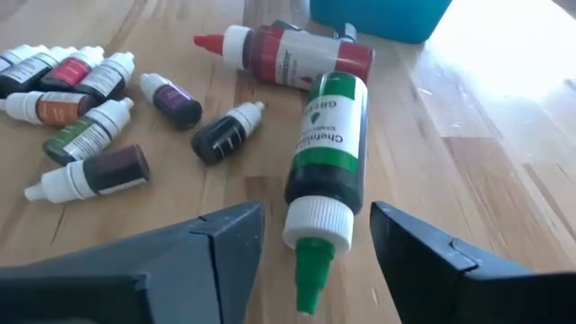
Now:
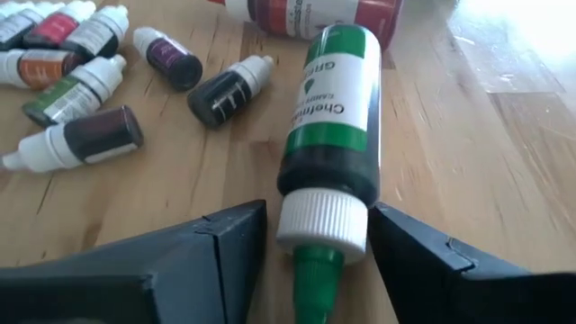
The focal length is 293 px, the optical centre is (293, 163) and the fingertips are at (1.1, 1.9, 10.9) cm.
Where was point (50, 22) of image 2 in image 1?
[65, 66]
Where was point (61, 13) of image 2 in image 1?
[74, 58]
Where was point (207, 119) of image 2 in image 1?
[208, 157]
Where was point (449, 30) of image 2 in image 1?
[412, 82]
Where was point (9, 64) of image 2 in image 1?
[28, 104]
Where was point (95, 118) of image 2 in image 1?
[112, 155]
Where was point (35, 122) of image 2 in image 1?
[51, 157]
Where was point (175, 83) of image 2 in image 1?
[177, 124]
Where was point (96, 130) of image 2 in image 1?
[112, 166]
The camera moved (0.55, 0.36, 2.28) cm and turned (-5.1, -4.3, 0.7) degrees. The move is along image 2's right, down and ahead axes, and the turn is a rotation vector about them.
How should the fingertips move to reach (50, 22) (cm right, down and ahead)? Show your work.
Match in image 1: (65, 66)
Lens distortion: small
Without the rotation = (65, 66) rotated by (5.1, 4.3, -0.7) degrees = (91, 45)
Parallax in x = 91 - 50 = 41 px
Pixels from centre = 91 - 293 = -202 px
Depth = (focal length · move right - pixels from centre · move ahead) / parallax = (293 · 0.55 - (-202) · 2.28) / 41 = (161.15 - (-460.56)) / 41 = 621.71 / 41 = 15.2 cm
Right of the camera ≈ -12.8 cm
Down from the camera ≈ -7.4 cm
Offset = (right, down, depth) - fingertips = (-12.8, -7.4, 15.2) - (1.1, 1.9, 10.9) = (-13.9, -9.3, 4.3) cm
Between the fingers? no
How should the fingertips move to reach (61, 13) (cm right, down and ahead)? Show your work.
Match in image 1: (74, 58)
Lens distortion: small
Without the rotation = (74, 58) rotated by (5.1, 4.3, -0.7) degrees = (98, 36)
Parallax in x = 98 - 61 = 37 px
Pixels from centre = 98 - 293 = -195 px
Depth = (focal length · move right - pixels from centre · move ahead) / parallax = (293 · 0.55 - (-195) · 2.28) / 37 = (161.15 - (-444.6)) / 37 = 605.75 / 37 = 16.4 cm
Right of the camera ≈ -13.2 cm
Down from the camera ≈ -8.5 cm
Offset = (right, down, depth) - fingertips = (-13.2, -8.5, 16.4) - (1.1, 1.9, 10.9) = (-14.3, -10.4, 5.5) cm
Between the fingers? no
